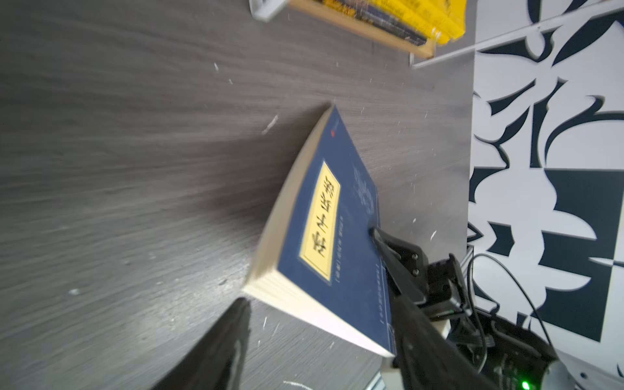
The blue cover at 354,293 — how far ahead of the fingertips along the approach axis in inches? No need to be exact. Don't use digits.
two inches

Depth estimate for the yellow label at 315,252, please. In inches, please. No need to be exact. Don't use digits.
five inches

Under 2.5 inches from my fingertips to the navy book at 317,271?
yes

